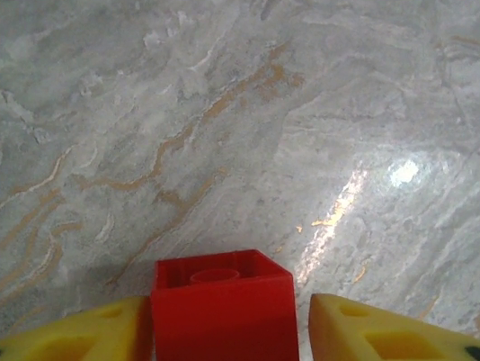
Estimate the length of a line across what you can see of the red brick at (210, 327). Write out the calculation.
True size ≈ 3.1 cm
Opposite edges: (154, 332), (296, 321)
Size in pixels = √((296 − 154)² + (332 − 321)²) = 142 px
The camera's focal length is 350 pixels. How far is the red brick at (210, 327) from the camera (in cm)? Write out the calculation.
Depth = focal length × true size ÷ size in pixels = 350 × 3.1 ÷ 142 = 7.6 cm
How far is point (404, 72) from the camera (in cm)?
11.9
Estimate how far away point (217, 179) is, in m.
0.108
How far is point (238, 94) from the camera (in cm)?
11.0
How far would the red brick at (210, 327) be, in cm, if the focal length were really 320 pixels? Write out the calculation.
Depth = focal length × true size ÷ size in pixels = 320 × 3.1 ÷ 142 = 7.0 cm
